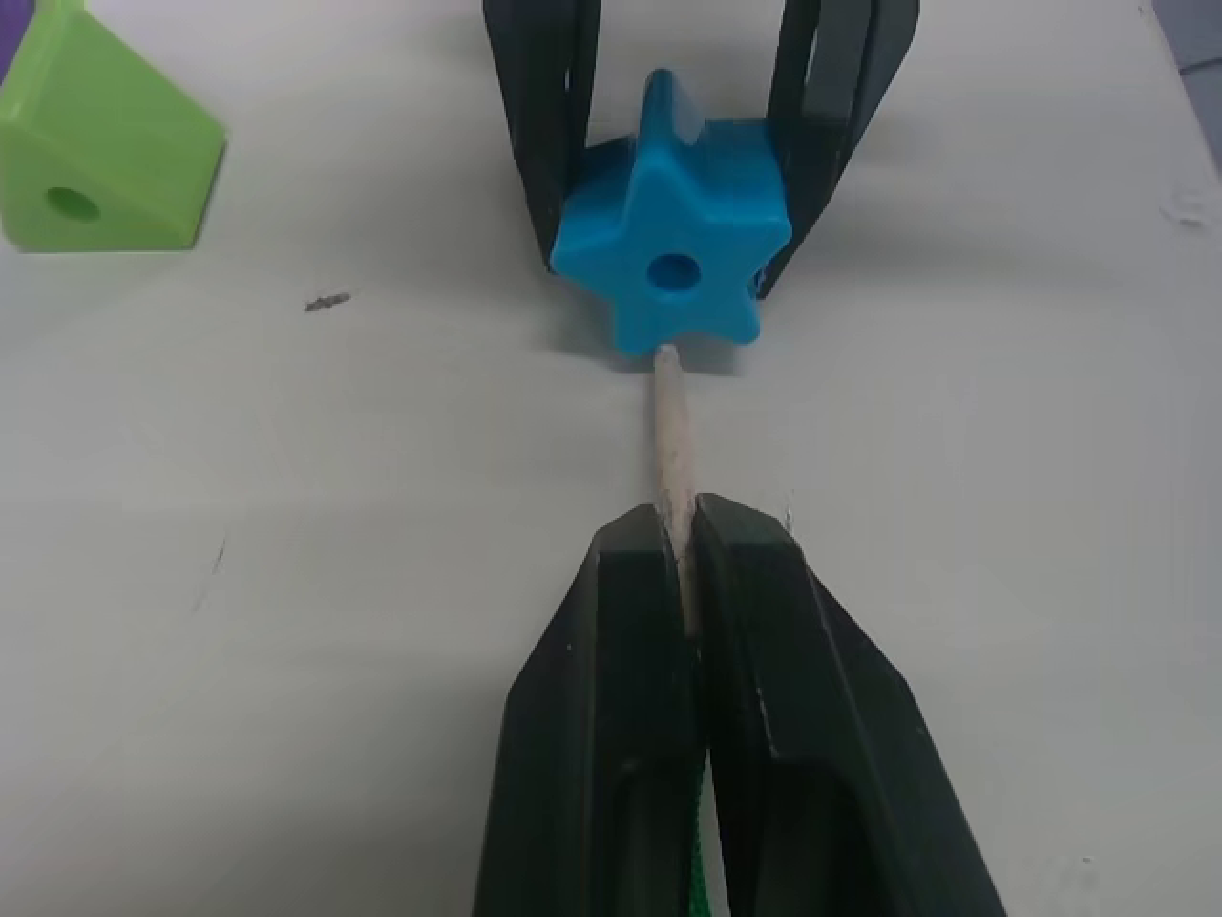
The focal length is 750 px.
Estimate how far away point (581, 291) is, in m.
0.123
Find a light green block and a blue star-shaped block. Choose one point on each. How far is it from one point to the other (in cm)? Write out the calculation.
Light green block: at (96, 142), depth ≈ 11.5 cm
Blue star-shaped block: at (671, 241), depth ≈ 9.6 cm
Gap in the image plane ≈ 9.0 cm
Depth gap = 11.5 - 9.6 = 1.9 cm
Straight-line distance = sqrt(gap in the image plane^2 + depth gap^2) = sqrt(9.0^2 + 1.9^2) = 9.2 cm
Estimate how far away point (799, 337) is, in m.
0.118
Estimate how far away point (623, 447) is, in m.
0.109
